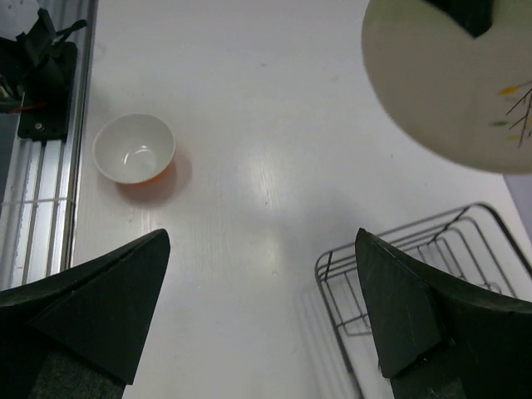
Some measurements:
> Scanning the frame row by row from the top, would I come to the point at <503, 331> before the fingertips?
No.
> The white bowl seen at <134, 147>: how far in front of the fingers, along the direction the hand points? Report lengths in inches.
Still 11.8 in.
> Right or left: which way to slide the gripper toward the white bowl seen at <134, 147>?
Looks like left.
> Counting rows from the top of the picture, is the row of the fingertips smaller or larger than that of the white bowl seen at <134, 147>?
The row number is larger for the fingertips.
